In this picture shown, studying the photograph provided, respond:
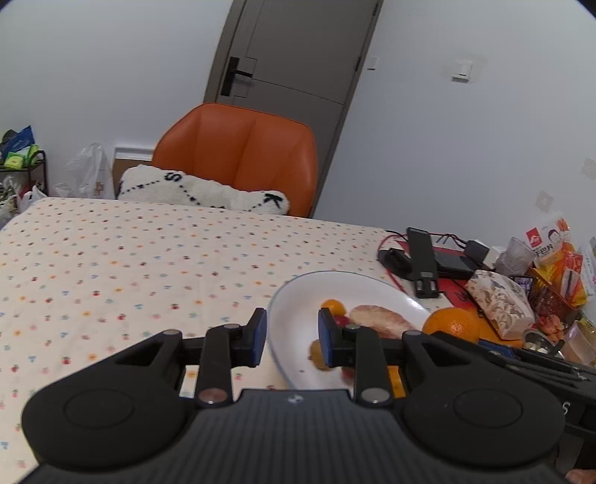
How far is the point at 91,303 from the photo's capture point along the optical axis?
0.711 ft

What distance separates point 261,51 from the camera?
1283 mm

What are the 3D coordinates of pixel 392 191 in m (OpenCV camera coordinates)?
(0.468, -0.273, 1.254)

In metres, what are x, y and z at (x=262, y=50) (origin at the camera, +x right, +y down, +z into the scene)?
(-0.186, -1.131, 1.278)

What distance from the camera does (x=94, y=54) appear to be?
952 millimetres

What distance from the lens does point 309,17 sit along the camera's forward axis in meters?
1.219

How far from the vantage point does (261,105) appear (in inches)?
58.02

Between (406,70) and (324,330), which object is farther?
(406,70)

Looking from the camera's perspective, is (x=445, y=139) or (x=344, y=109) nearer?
(x=445, y=139)

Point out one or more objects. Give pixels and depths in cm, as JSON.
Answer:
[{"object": "worktop", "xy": [130, 268], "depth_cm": 27.8}, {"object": "white plate", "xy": [298, 298], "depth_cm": 28.1}]

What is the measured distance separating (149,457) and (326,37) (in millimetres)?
1859

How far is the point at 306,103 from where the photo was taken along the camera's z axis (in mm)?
1543

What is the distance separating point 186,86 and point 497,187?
157.1 cm

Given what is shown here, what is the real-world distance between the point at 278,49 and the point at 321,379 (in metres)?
1.667

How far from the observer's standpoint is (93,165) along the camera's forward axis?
3.676 ft

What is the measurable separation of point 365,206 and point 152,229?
1248mm

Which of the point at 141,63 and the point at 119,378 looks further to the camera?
the point at 141,63

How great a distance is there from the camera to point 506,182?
2.319 feet
